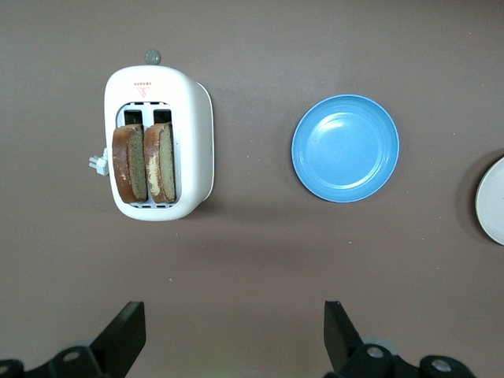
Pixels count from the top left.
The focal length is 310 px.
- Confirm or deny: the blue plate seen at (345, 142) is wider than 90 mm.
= yes
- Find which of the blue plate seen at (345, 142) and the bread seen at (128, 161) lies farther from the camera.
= blue plate
